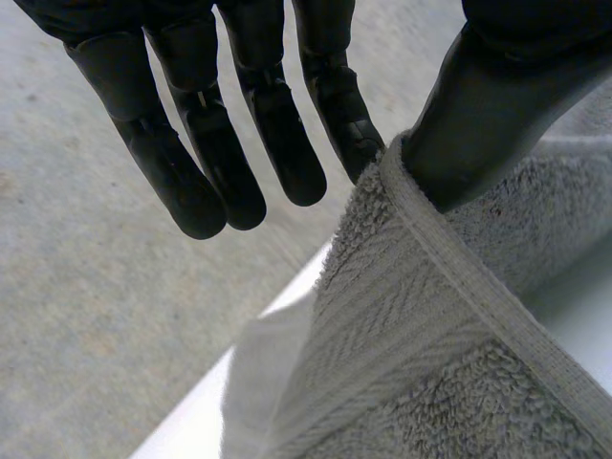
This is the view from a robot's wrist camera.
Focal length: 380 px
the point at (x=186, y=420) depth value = 50.1 cm.
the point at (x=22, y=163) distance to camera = 53.8 cm.
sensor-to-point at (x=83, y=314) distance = 54.0 cm.
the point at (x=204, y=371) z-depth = 59.3 cm.
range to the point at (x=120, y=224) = 57.8 cm.
